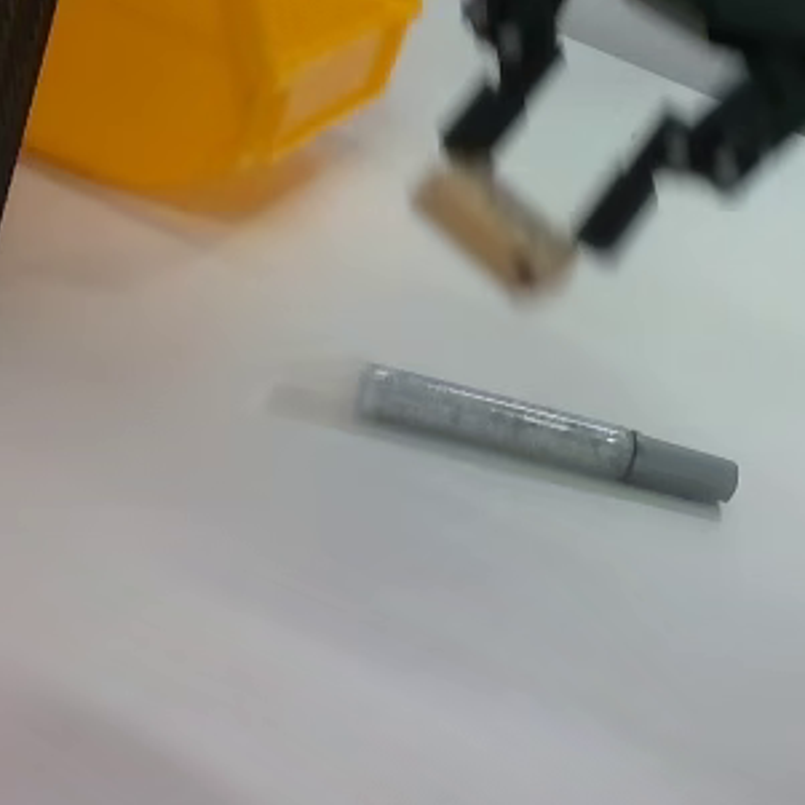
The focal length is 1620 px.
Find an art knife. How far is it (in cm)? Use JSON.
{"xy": [546, 431], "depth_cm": 43.5}
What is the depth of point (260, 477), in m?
0.391
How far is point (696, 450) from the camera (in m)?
0.450
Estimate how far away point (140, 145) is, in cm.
49.5
